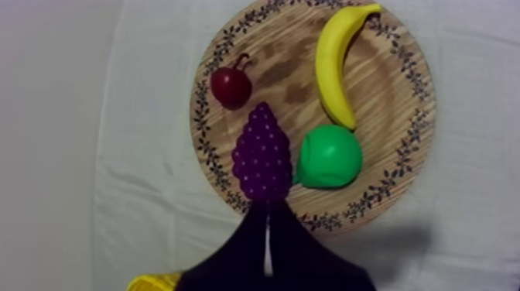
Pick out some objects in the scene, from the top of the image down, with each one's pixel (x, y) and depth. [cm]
1. yellow object: [333, 40], 32.2 cm
2. round wooden plate: [388, 83], 33.1 cm
3. red toy cherry: [231, 87], 37.3 cm

